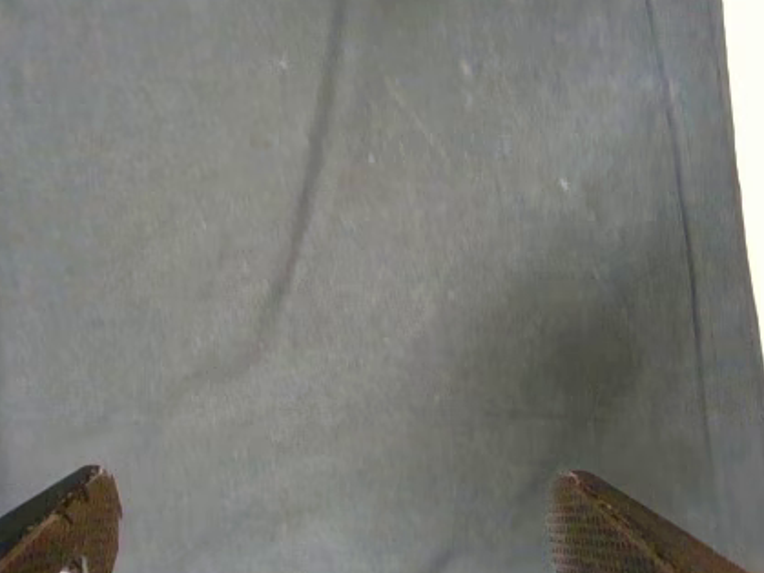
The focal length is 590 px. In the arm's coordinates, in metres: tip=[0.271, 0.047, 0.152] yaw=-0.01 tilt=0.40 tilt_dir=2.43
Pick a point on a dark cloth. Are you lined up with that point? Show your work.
Dark cloth: at (254, 230)
Spot straight below the gripper: (455, 303)
Gap right in the image ~ -0.093 m
Gap up in the image ~ 0.027 m
Image right, in the arm's axes = (cos(yaw), sin(yaw)) = (cos(-0.01), sin(-0.01)) = (1.000, -0.010)
Image up, in the arm's axes = (-sin(yaw), cos(yaw)) = (0.010, 1.000)
Move = gap right * image right + gap up * image up = -0.093 * (1.000, -0.010) + 0.027 * (0.010, 1.000) = (-0.093, 0.028) m
Goal = tip + move = (0.271, 0.047) + (-0.093, 0.028) = (0.178, 0.075) m
Length of the move = sqrt((-0.093)**2 + 0.028**2) = 0.097 m
Lined up (within 0.02 m)? 0.097 >= 0.02, so no
